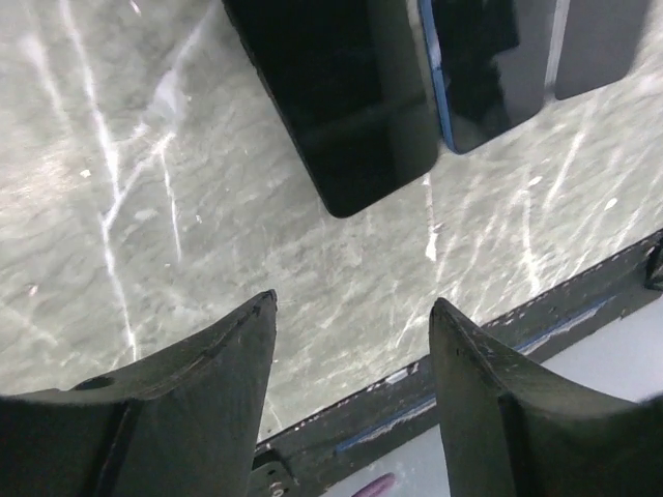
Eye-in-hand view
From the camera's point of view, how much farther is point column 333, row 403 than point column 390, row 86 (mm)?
The front-to-back separation from point column 390, row 86 back to point column 333, row 403 is 146 millimetres.
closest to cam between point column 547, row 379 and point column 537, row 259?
Between point column 547, row 379 and point column 537, row 259, the one more in the foreground is point column 547, row 379.
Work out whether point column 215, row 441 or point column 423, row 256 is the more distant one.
In this photo, of point column 215, row 441 and point column 423, row 256, the more distant one is point column 423, row 256.
